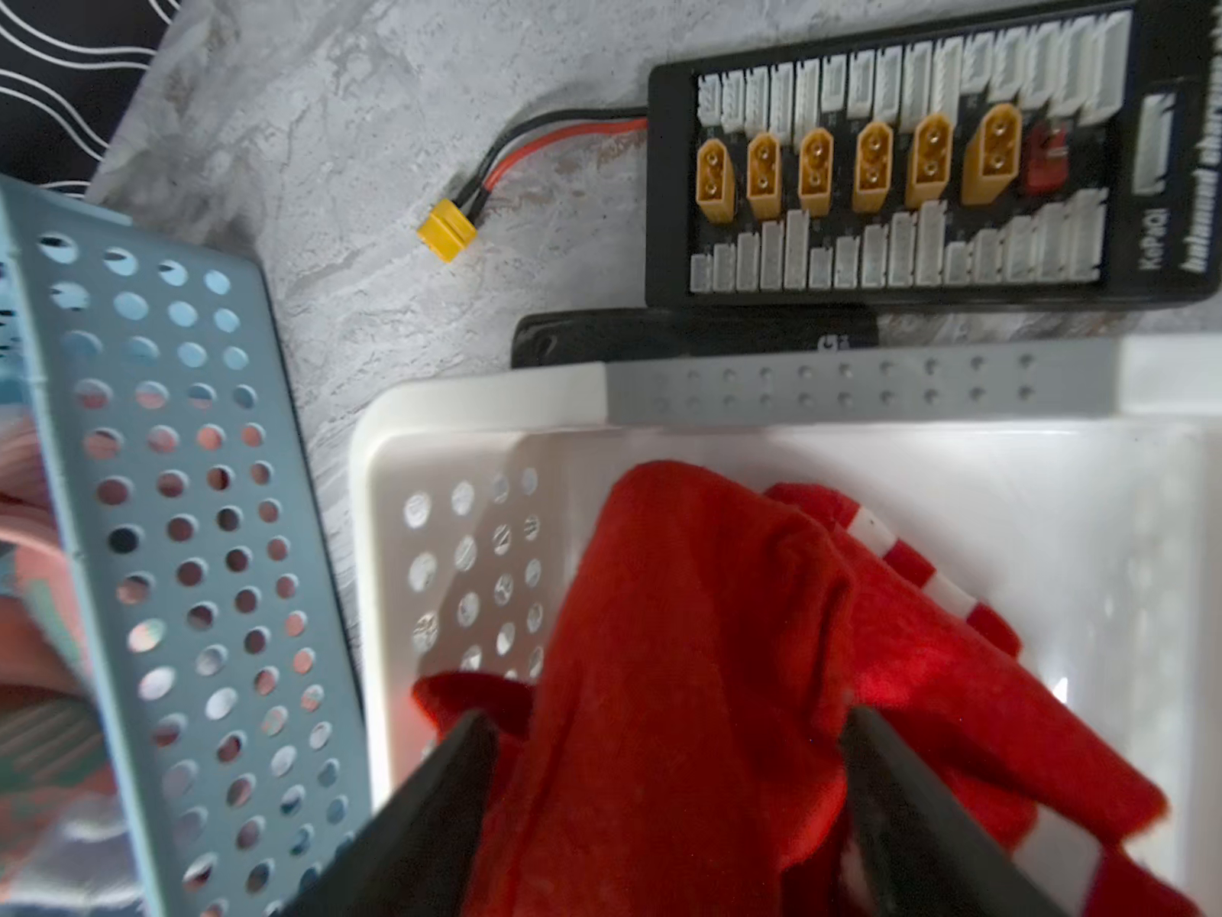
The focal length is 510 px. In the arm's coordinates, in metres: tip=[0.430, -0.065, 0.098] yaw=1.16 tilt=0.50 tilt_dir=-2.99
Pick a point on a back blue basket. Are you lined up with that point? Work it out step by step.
Back blue basket: pixel (117, 329)
Going straight down, the gripper lands at: (676, 741)
Gap right in the image ≈ -0.203 m
Gap up in the image ≈ 0.082 m
Image right, in the arm's axes = (cos(yaw), sin(yaw)) = (cos(1.16), sin(1.16)) = (0.399, 0.917)
Image up, in the arm's axes = (-sin(yaw), cos(yaw)) = (-0.917, 0.399)
Move = gap right × image right + gap up × image up = -0.203 × (0.399, 0.917) + 0.082 × (-0.917, 0.399) = (-0.156, -0.153) m
New position = tip + move = (0.430, -0.065) + (-0.156, -0.153) = (0.274, -0.218) m
Length of the move = √((-0.156)² + (-0.153)²) = 0.219 m
Lined up (within 0.02 m)? 0.219 ≥ 0.02, so no
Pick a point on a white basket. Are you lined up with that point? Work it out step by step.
White basket: pixel (1146, 488)
Going straight down, the gripper lands at: (676, 741)
Gap right in the image ≈ 0.110 m
Gap up in the image ≈ 0.039 m
Image right, in the arm's axes = (cos(yaw), sin(yaw)) = (cos(1.16), sin(1.16)) = (0.399, 0.917)
Image up, in the arm's axes = (-sin(yaw), cos(yaw)) = (-0.917, 0.399)
Move = gap right × image right + gap up × image up = 0.110 × (0.399, 0.917) + 0.039 × (-0.917, 0.399) = (0.008, 0.116) m
New position = tip + move = (0.430, -0.065) + (0.008, 0.116) = (0.438, 0.051) m
Length of the move = √(0.008² + 0.116²) = 0.116 m
Lined up (within 0.02 m)? 0.116 ≥ 0.02, so no
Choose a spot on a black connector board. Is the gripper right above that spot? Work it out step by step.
Black connector board: pixel (997, 160)
Going straight down, the gripper lands at: (676, 741)
Gap right in the image ≈ 0.064 m
Gap up in the image ≈ 0.115 m
Image right, in the arm's axes = (cos(yaw), sin(yaw)) = (cos(1.16), sin(1.16)) = (0.399, 0.917)
Image up, in the arm's axes = (-sin(yaw), cos(yaw)) = (-0.917, 0.399)
Move = gap right × image right + gap up × image up = 0.064 × (0.399, 0.917) + 0.115 × (-0.917, 0.399) = (-0.080, 0.105) m
New position = tip + move = (0.430, -0.065) + (-0.080, 0.105) = (0.350, 0.040) m
Length of the move = √((-0.080)² + 0.105²) = 0.132 m
Lined up (within 0.02 m)? 0.132 ≥ 0.02, so no
